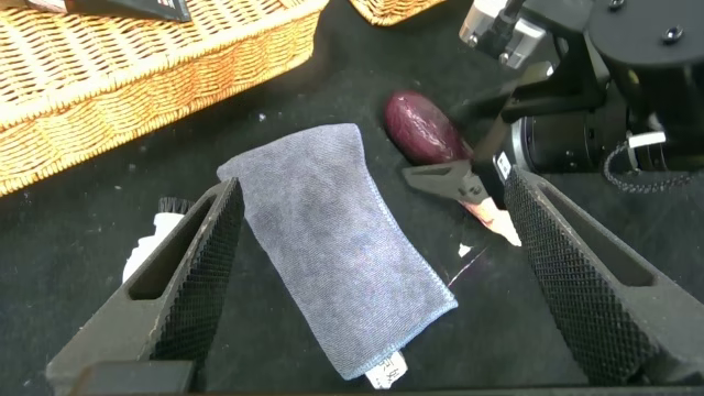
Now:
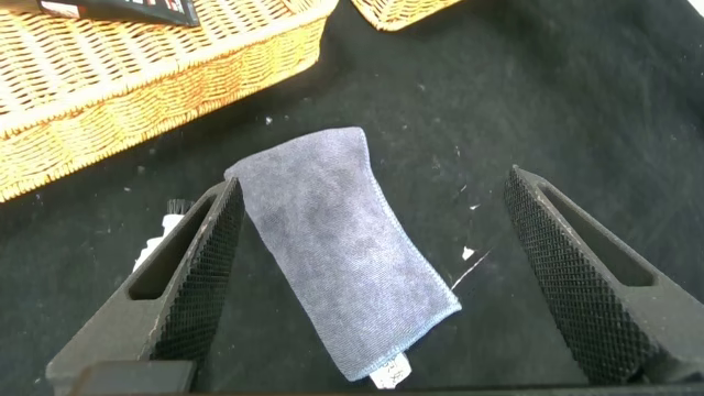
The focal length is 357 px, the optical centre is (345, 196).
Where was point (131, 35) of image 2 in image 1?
[121, 31]
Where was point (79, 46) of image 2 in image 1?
[68, 42]
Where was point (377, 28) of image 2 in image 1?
[372, 22]
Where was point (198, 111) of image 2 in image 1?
[190, 108]
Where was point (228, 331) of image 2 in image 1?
[221, 331]
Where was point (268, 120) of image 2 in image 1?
[262, 117]
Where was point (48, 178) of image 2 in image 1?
[37, 177]
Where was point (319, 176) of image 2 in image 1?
[313, 173]
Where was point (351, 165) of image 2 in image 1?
[345, 162]
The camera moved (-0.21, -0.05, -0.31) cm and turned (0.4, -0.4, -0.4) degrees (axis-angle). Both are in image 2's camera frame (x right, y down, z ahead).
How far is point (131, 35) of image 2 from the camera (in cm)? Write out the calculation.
In image 1: (121, 31)
Lens distortion: small
Corrected for the turn = (121, 31) rotated by (-0.4, 0.4, 0.4) degrees = (126, 33)
Parallax in x = 126 - 131 = -5 px, too small to triangulate
Estimated depth ≈ 27.9 cm
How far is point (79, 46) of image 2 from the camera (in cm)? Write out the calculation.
In image 1: (68, 42)
Lens distortion: small
Corrected for the turn = (68, 42) rotated by (-0.4, 0.4, 0.4) degrees = (74, 44)
Parallax in x = 74 - 79 = -5 px, too small to triangulate
Estimated depth ≈ 26.5 cm
